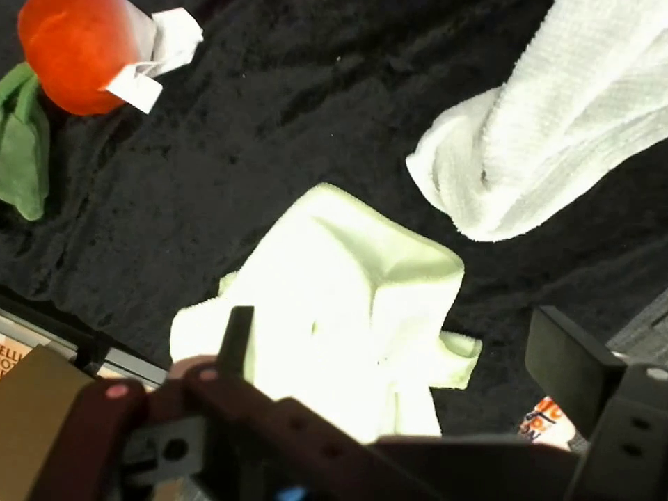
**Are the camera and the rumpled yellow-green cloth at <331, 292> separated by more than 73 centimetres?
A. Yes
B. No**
B

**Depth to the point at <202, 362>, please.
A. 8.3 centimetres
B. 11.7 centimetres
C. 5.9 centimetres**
B

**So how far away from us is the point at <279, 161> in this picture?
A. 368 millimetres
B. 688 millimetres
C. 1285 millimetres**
A

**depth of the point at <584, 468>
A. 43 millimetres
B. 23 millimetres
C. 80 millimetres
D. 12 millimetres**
C

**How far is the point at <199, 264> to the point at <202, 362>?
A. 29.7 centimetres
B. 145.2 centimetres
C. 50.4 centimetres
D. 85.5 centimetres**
A

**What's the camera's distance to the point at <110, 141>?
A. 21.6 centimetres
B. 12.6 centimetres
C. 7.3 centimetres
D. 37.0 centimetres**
D

